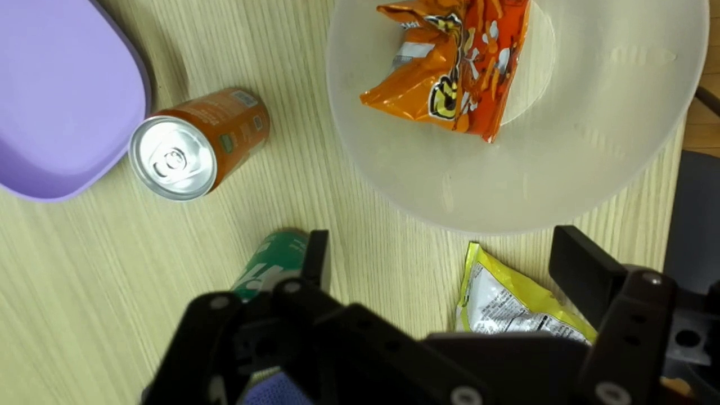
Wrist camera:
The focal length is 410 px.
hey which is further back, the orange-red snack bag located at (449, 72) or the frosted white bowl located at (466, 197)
The frosted white bowl
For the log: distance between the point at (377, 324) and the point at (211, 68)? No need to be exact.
Approx. 29 centimeters
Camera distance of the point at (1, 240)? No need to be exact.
Approx. 41 centimeters
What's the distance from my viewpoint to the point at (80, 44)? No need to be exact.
Approx. 32 centimeters
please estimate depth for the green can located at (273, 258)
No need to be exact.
Approx. 33 centimeters
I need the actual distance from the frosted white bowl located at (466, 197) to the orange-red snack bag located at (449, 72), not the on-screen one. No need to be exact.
Approx. 9 centimeters
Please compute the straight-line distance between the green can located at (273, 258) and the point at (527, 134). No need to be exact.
Approx. 22 centimeters
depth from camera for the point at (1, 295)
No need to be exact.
Approx. 43 centimeters
